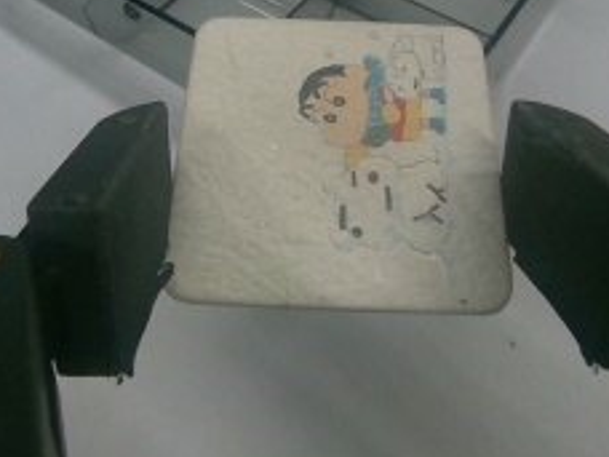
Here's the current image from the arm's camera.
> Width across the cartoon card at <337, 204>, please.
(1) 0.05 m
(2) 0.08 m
(1)
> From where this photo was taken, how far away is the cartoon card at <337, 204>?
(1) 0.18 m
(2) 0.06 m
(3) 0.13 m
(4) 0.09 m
(4)
